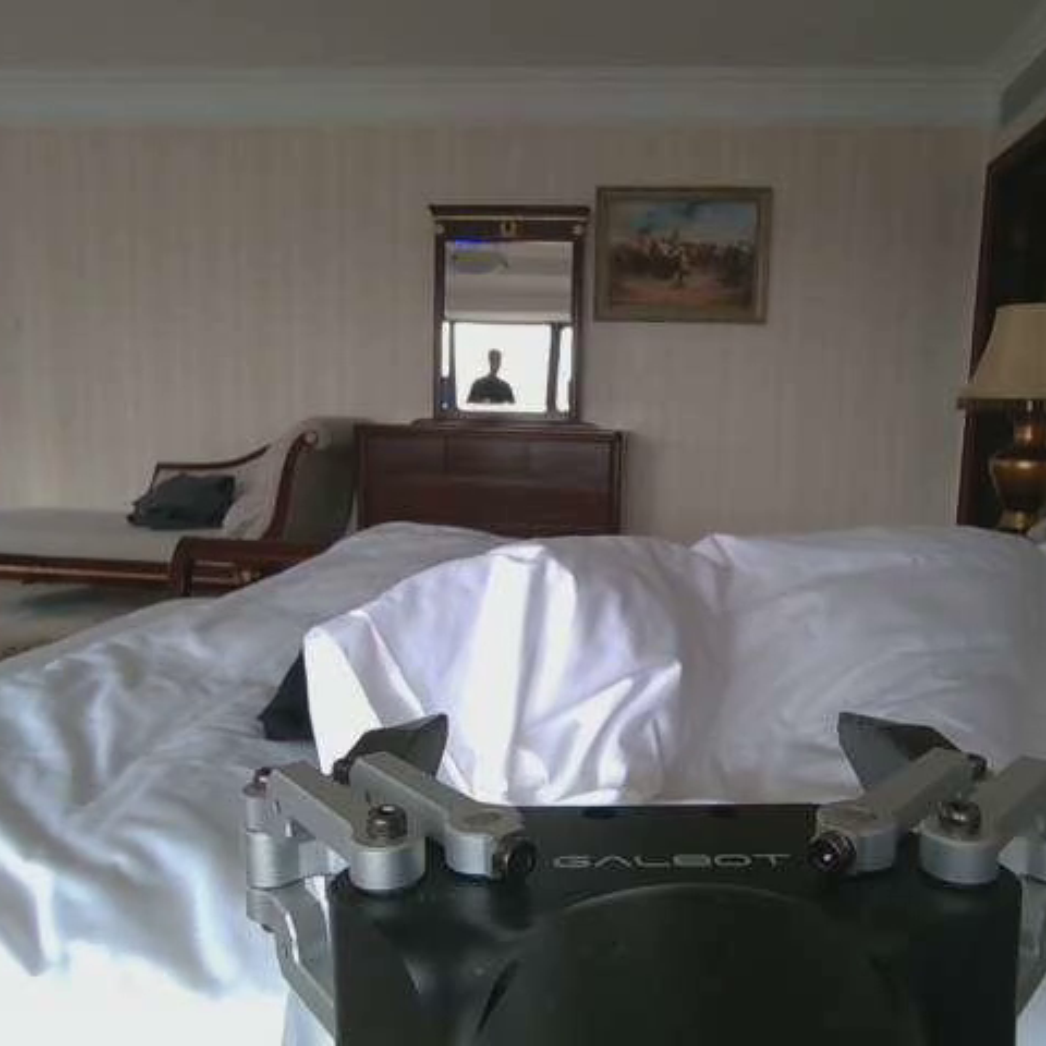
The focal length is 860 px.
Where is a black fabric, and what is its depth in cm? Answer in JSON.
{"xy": [186, 502], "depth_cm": 376.5}
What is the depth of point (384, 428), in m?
3.72
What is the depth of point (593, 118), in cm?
395.3
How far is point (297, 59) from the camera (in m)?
3.88
